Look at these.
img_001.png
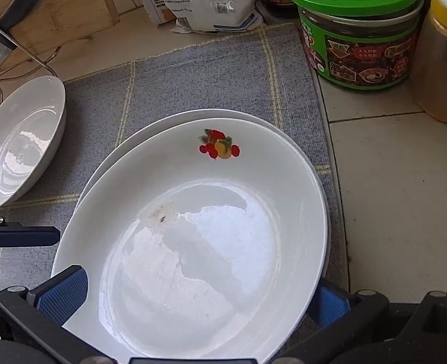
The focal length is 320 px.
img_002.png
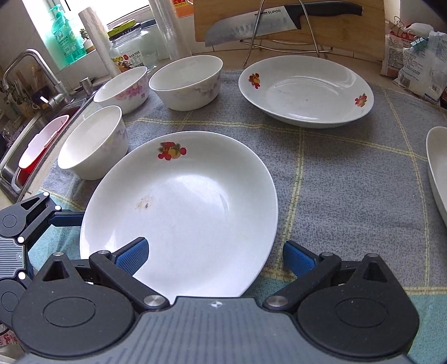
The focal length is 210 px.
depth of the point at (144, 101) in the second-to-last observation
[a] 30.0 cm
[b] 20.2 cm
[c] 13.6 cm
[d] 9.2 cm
a
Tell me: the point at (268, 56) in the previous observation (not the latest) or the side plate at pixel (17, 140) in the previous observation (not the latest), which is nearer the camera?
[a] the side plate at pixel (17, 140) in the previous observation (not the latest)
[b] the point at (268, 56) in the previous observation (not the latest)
b
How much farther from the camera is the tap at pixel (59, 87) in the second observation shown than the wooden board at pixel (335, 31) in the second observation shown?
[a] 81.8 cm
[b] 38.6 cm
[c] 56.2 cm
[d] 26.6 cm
d
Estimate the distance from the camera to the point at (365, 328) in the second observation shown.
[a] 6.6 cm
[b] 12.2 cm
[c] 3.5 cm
c
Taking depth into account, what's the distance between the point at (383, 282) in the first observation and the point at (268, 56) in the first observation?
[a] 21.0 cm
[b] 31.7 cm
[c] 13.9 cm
a
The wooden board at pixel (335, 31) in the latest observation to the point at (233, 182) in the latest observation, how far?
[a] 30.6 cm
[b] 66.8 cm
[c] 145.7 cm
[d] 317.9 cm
a
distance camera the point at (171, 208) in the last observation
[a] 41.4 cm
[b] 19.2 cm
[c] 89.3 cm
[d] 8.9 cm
b
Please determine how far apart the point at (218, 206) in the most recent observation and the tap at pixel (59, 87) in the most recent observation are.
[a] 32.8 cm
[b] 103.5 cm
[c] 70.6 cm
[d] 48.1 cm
c
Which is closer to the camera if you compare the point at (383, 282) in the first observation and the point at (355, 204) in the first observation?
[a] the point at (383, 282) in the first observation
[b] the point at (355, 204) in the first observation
a
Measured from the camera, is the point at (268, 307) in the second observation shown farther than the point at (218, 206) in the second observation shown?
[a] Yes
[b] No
b
